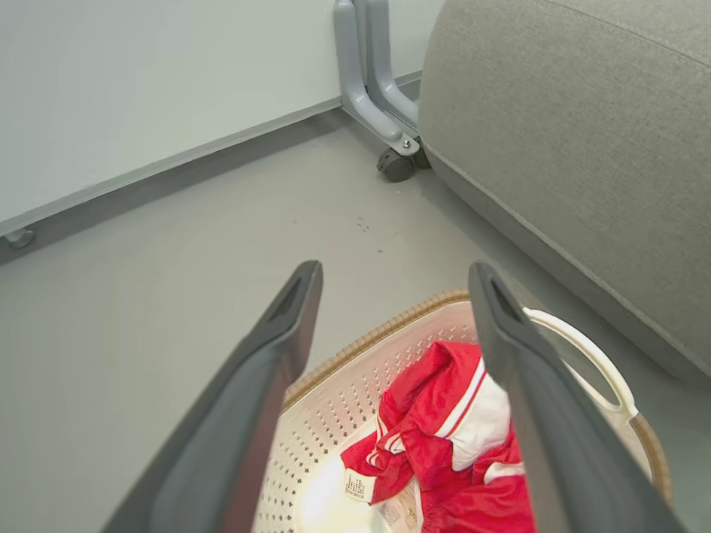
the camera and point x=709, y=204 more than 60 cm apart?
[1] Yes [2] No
2
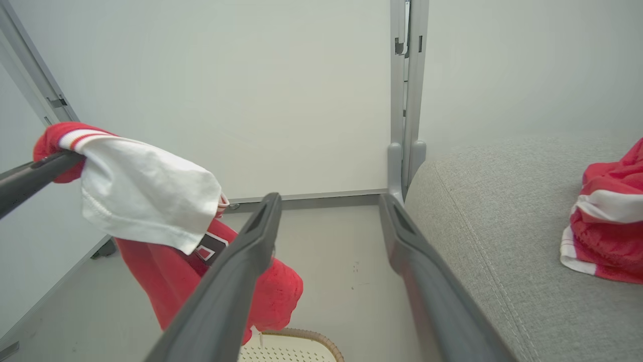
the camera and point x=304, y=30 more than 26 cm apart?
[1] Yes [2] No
1
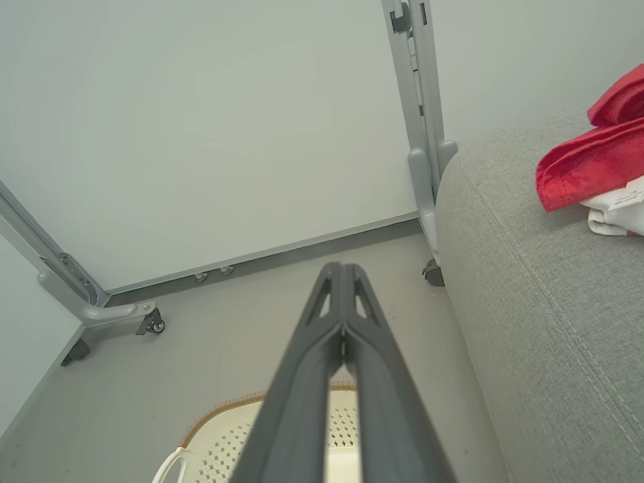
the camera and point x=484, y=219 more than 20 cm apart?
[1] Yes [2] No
1
